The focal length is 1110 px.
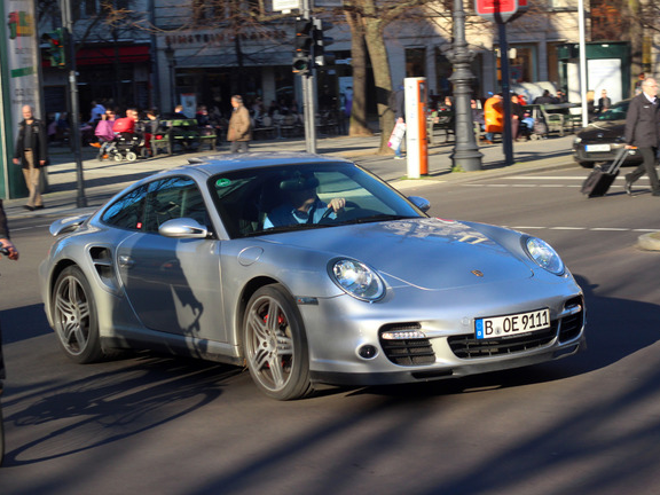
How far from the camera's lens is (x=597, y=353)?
278 inches

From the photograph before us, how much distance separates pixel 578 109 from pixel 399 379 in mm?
35944

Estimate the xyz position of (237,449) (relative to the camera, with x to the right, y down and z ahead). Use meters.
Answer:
(-0.45, 0.98, 5.35)

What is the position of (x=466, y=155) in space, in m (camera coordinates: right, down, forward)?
(3.07, -2.07, 24.84)

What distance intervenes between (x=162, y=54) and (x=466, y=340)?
1998 inches

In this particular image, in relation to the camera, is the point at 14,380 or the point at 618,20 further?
the point at 618,20

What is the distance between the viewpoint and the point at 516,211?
1694 centimetres

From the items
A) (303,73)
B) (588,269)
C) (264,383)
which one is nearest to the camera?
(264,383)

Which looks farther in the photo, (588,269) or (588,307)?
(588,269)

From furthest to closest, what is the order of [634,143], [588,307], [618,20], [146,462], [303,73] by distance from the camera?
[618,20] > [303,73] > [634,143] > [588,307] > [146,462]

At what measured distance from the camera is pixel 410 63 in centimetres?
5776

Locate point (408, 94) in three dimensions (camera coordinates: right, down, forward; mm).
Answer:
(1729, -3369, 24382)

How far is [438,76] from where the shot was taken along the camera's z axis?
57940 millimetres

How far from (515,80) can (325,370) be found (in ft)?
176

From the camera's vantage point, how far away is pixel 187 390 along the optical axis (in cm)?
672

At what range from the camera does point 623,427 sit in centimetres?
532

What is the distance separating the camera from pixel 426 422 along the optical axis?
18.4ft

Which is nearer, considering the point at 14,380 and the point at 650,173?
the point at 14,380

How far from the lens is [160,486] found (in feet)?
15.8

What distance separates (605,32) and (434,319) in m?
52.3

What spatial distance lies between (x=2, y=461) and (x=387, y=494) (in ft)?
6.48

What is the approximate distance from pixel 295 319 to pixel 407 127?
60.9 feet

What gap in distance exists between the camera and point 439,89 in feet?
190
